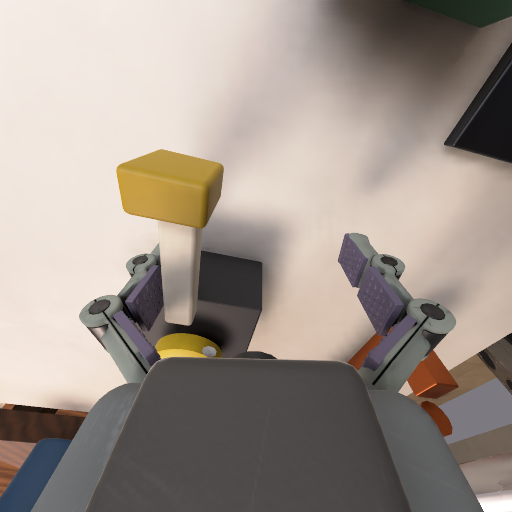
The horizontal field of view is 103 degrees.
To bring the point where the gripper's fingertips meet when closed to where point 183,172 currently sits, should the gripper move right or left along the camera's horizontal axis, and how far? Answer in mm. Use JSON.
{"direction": "left", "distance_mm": 24}

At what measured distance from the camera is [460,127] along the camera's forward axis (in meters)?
0.127

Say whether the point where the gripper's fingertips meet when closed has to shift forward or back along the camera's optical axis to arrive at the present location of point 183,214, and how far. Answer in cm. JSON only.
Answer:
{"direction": "back", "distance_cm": 8.3}

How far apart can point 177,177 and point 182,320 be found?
0.244 feet

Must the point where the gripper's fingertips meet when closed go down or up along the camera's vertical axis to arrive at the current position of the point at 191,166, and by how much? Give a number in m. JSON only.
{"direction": "up", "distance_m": 0.021}

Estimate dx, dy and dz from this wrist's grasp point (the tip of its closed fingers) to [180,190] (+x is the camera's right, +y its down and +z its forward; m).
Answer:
(-0.024, -0.011, -0.087)

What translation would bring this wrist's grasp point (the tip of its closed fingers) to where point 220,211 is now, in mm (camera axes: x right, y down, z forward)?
(-34, -31, 30)

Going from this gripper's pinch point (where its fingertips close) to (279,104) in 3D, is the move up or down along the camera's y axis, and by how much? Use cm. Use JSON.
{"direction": "up", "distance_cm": 8.8}

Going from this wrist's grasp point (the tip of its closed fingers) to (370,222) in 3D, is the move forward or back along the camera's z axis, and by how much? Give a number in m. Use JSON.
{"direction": "forward", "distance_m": 0.032}

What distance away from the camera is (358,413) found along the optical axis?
24mm

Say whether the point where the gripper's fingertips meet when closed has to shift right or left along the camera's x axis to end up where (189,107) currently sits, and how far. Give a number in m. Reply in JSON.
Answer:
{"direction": "left", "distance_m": 0.047}

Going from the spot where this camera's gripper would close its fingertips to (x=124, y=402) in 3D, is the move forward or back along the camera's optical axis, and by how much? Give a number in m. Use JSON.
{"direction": "back", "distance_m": 0.096}

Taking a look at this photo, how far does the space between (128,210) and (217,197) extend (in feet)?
0.092

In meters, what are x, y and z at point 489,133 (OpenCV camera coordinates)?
(0.145, -0.076, 0.125)

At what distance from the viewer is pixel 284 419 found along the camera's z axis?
2.4 cm

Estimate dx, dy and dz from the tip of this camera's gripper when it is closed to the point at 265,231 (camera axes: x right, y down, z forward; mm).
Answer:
(4, -15, 40)

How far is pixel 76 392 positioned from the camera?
0.406 m

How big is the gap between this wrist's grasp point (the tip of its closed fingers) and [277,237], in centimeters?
4.7

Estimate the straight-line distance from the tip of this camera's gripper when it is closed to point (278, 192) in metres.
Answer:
0.049
